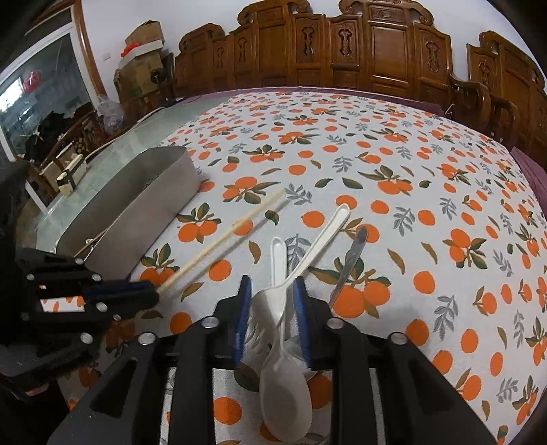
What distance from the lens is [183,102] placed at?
1348mm

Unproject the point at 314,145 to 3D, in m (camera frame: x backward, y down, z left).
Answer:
(-0.284, -0.124, -0.061)

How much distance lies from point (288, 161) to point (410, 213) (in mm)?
162

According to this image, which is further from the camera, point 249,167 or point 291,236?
point 249,167

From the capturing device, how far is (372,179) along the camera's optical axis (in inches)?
8.54

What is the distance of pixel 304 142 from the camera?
0.965ft

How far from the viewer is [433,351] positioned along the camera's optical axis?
0.318ft

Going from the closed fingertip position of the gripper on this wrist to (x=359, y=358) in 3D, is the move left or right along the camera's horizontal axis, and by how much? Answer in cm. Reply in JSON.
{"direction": "right", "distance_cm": 2.8}

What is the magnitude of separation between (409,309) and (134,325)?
228mm

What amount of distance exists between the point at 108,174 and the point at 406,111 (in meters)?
0.76

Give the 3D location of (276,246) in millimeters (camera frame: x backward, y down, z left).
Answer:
(-180, 13, -3)

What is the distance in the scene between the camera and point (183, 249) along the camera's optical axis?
7.69 inches

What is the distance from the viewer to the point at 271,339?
12.5cm

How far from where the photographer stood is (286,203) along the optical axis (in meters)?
0.21

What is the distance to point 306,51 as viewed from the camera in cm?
88.0

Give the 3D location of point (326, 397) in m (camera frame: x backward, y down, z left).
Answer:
(-0.098, 0.103, -0.034)

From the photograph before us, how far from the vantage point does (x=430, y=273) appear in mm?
135

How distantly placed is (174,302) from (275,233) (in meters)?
0.11

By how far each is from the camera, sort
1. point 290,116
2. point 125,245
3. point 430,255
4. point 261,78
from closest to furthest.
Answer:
1. point 430,255
2. point 125,245
3. point 290,116
4. point 261,78

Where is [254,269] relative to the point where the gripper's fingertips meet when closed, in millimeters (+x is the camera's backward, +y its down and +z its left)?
(-40, -5, 16)

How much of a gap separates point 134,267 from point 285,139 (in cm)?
27.7

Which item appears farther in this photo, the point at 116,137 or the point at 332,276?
the point at 116,137

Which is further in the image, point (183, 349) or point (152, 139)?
point (152, 139)

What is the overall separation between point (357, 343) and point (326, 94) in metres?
0.59

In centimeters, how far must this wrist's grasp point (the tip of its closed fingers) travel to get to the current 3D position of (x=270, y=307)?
1.3

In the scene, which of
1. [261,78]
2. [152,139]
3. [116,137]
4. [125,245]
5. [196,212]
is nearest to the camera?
[125,245]

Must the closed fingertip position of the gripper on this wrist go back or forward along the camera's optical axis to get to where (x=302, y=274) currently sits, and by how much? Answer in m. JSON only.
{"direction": "forward", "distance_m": 0.030}
